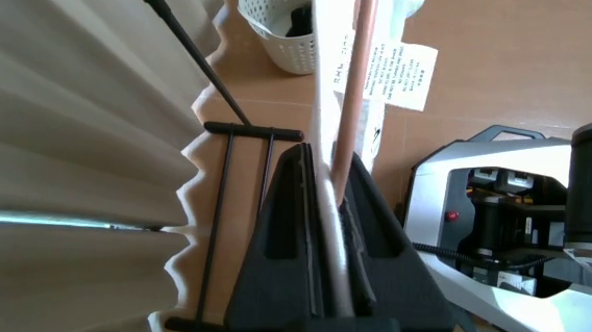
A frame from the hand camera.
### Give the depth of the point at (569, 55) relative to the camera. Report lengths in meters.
1.26 m

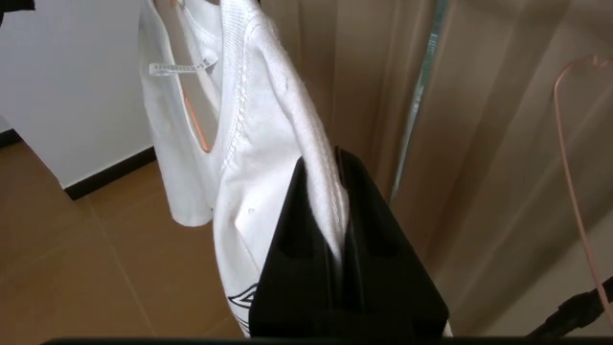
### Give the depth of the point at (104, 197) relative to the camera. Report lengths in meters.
1.59 m

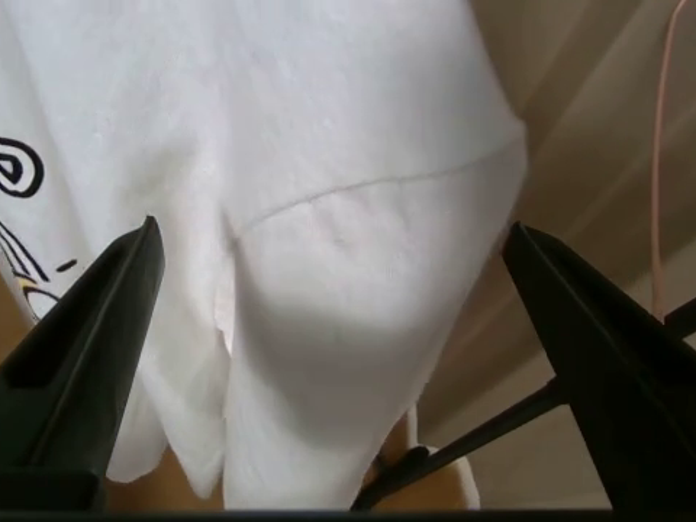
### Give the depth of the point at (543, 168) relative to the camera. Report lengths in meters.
0.66 m

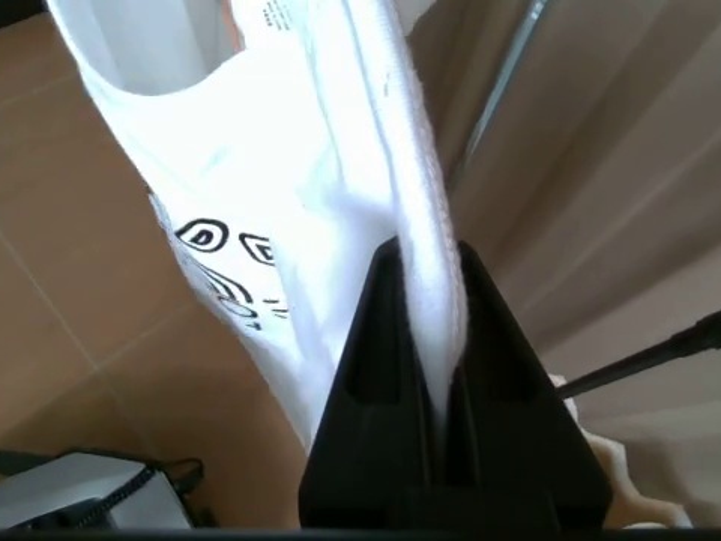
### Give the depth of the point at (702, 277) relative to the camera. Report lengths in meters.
0.70 m

